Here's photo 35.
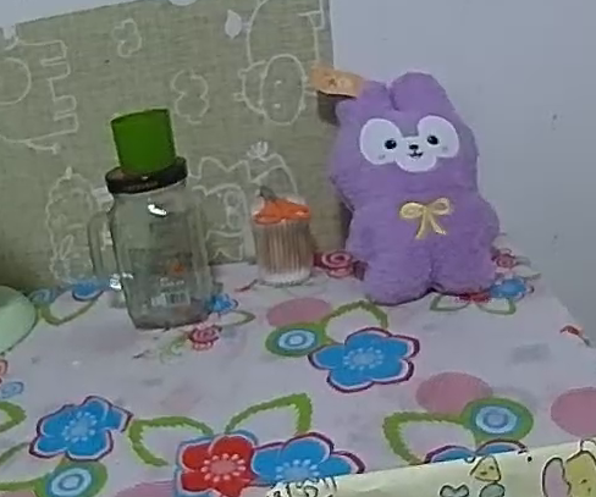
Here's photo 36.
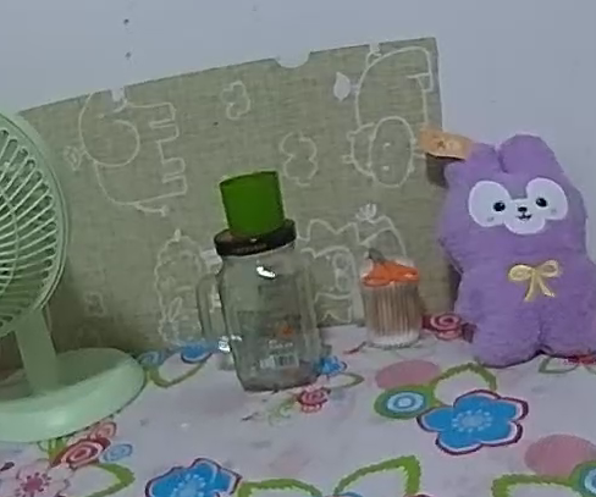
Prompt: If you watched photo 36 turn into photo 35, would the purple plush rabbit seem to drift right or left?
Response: left

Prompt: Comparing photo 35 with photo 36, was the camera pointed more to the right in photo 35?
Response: yes

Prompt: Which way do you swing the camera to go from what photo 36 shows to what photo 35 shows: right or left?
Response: right

